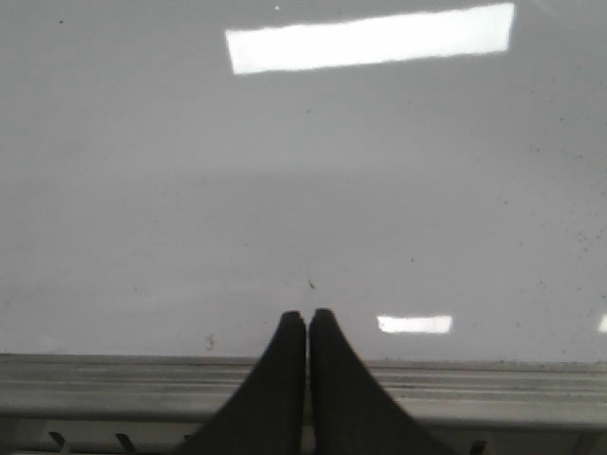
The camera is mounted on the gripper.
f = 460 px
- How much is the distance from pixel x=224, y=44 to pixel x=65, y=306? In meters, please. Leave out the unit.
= 0.117
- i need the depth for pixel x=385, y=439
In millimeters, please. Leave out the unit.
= 64
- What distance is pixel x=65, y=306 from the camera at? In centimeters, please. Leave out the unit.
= 17.9
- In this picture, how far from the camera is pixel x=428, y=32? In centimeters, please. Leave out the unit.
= 17.6
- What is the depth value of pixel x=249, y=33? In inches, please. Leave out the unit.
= 7.0
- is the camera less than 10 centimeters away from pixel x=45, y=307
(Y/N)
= N.
